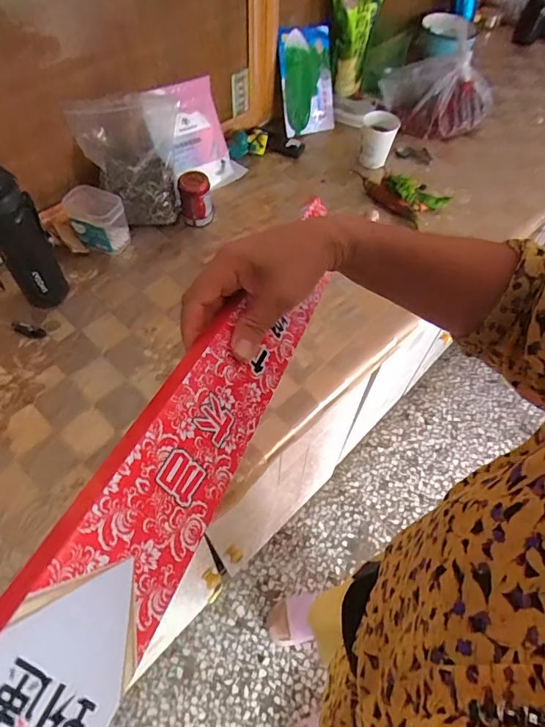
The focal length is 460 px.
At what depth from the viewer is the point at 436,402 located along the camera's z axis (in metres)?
1.491

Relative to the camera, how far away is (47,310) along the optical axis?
67.7cm

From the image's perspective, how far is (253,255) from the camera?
1.012 feet

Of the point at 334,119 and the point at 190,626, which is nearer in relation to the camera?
the point at 334,119

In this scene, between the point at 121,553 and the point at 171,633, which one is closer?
the point at 121,553

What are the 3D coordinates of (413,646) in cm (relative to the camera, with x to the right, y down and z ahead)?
(8.3, 16.6, 26.7)

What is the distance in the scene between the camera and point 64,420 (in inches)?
23.39

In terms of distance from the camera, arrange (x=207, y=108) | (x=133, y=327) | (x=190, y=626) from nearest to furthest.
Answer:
(x=133, y=327) → (x=207, y=108) → (x=190, y=626)

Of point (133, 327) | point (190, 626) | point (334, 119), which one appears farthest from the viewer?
point (190, 626)

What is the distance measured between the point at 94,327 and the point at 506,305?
0.553 metres

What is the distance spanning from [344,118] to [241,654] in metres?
1.260

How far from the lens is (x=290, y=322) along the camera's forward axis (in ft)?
1.263

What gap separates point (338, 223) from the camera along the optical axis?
1.056ft

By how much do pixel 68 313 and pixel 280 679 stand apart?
944 mm

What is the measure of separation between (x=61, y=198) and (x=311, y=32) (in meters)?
0.583

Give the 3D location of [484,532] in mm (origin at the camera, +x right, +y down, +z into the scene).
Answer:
(113, 90, 243)

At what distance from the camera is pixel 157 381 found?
0.637 m

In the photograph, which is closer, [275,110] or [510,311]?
[510,311]

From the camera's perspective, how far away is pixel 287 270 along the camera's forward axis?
314mm

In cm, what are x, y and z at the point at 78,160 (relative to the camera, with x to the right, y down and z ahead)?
(-29.4, -30.7, 69.0)

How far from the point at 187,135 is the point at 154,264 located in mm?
239

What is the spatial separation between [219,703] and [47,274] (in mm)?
989

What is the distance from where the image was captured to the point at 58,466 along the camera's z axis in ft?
1.836
